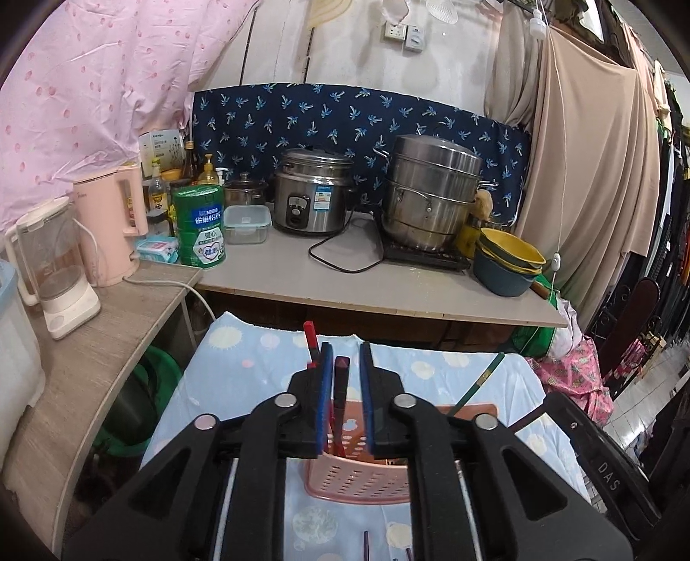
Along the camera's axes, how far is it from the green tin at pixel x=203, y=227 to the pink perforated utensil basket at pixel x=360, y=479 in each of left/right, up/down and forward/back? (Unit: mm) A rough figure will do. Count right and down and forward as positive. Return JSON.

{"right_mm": 336, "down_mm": 303, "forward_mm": -337}

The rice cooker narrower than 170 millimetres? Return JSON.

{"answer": false}

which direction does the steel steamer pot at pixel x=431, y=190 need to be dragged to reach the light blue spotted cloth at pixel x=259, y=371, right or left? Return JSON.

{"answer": "left"}

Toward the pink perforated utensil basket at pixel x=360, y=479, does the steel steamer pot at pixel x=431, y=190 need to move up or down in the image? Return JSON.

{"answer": "down"}

